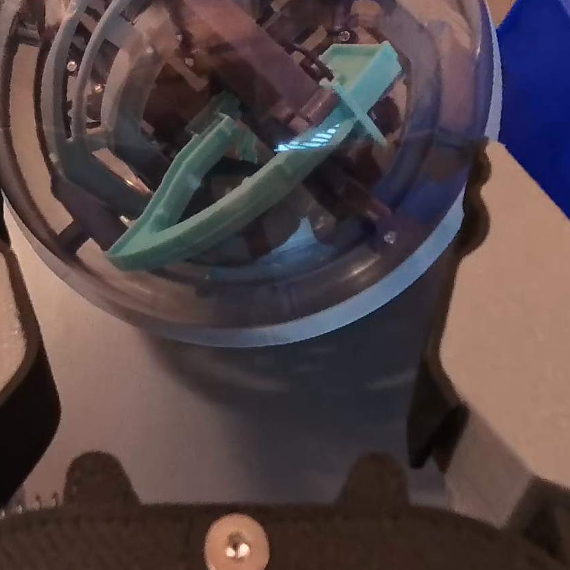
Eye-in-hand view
Operator: does the camera sit more than 0.1 meters from the surface at (x=280, y=455)
Answer yes or no.
Robot: yes
Operator: Does the surface at (x=5, y=471) or the maze ball at pixel (x=232, y=74) sit farther from the camera?
Robot: the maze ball at pixel (x=232, y=74)
Operator: So is the surface at (x=410, y=40) further from the camera than 0.3 meters, would you say? Answer yes or no.
Robot: no
Operator: i need the depth for the surface at (x=146, y=566)
Robot: ~0.054 meters
Operator: Compare the surface at (x=247, y=123) with the surface at (x=158, y=436): which one is closer to the camera?
Robot: the surface at (x=247, y=123)
Operator: Give me the depth of the surface at (x=539, y=207).
Robot: ~0.106 meters
Operator: Estimate, in the real 3D scene, the distance from the maze ball at pixel (x=232, y=74) to the surface at (x=280, y=455).
Robot: ~0.150 meters
Operator: What's the straight distance from the surface at (x=158, y=436) over to the surface at (x=410, y=40)?
Robot: ~0.167 meters
